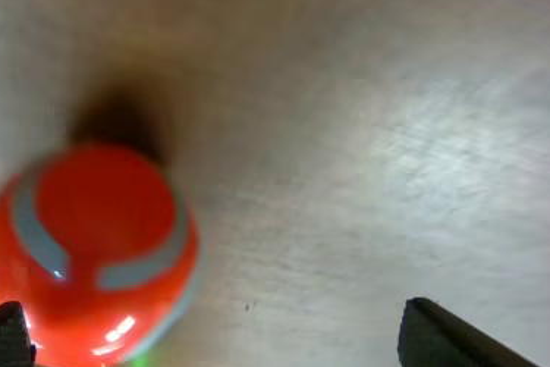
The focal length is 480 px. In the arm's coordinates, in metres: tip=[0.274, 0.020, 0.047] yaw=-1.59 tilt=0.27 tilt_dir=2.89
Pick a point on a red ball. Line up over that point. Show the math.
Red ball: at (90, 234)
Going straight down, the gripper lands at: (230, 141)
Offset right in the picture ≈ -0.031 m
Offset up in the picture ≈ 0.001 m
Picture right, in the arm's axes = (cos(yaw), sin(yaw)) = (cos(-1.59), sin(-1.59)) = (-0.019, -1.000)
Picture up, in the arm's axes = (-sin(yaw), cos(yaw)) = (1.000, -0.019)
Move = offset right · picture right + offset up · picture up = -0.031 · (-0.019, -1.000) + 0.001 · (1.000, -0.019) = (0.002, 0.031) m
New position = tip + move = (0.274, 0.020) + (0.002, 0.031) = (0.276, 0.051) m
Length of the move = √(0.002² + 0.031²) = 0.031 m
Already lined up (within 0.02 m)? 0.031 ≥ 0.02, so no
